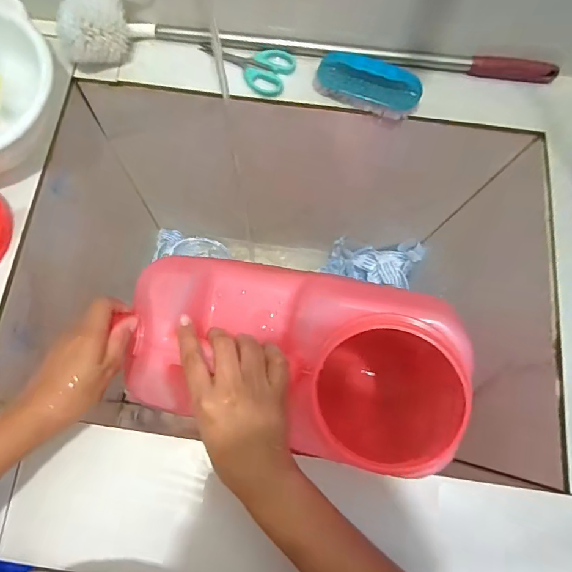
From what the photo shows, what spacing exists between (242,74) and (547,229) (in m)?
0.403

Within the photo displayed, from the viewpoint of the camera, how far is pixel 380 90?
0.532m

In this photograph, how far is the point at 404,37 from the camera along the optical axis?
544 millimetres

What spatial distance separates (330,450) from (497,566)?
317 millimetres

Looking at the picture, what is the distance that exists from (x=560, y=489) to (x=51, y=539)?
494 mm

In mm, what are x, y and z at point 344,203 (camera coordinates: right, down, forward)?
(99, -144, 780)

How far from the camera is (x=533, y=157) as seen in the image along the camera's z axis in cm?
56.6

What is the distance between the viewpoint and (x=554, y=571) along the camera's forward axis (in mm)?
474

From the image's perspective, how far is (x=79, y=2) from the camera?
47.4 centimetres

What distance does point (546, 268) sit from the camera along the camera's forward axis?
1.683 ft

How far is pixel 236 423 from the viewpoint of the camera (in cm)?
32.5

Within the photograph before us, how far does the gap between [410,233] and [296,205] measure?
22.0 centimetres

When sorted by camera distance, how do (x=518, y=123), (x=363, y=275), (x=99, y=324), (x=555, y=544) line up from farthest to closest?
(x=363, y=275), (x=518, y=123), (x=555, y=544), (x=99, y=324)

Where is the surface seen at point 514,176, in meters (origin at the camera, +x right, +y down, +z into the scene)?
(0.285, -0.137, 0.589)

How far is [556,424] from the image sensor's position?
1.534 ft

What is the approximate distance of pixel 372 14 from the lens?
522 millimetres

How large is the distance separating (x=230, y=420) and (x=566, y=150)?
20.00 inches

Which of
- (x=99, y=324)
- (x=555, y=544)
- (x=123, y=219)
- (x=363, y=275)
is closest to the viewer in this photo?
(x=99, y=324)

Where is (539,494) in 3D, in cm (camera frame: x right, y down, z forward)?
(27.4, 23.1, 50.4)

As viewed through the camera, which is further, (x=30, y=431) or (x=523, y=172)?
(x=523, y=172)

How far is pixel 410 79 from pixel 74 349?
0.475 m

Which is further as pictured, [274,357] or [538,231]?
[538,231]

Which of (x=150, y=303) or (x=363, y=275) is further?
(x=363, y=275)
